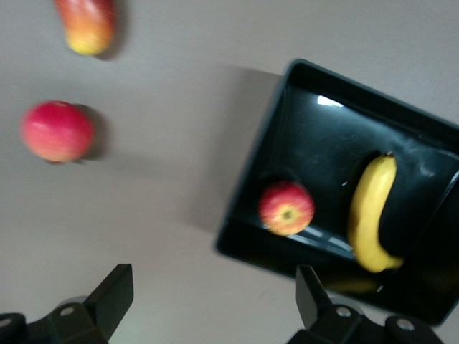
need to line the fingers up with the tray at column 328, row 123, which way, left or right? right
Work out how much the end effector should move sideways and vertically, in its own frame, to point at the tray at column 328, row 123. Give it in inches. 5.8 in to the right, then 4.5 in up
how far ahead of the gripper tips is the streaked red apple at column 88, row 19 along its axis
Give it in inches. 6.9 in
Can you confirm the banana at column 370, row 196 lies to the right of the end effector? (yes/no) yes
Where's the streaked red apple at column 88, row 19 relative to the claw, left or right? left
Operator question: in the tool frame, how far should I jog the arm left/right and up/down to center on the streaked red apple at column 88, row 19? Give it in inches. 6.2 in to the left, then 9.0 in up
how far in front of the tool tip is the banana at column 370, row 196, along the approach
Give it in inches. 8.5 in
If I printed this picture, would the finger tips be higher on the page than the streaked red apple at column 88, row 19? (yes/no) no
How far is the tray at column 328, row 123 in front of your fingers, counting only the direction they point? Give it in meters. 0.238 m
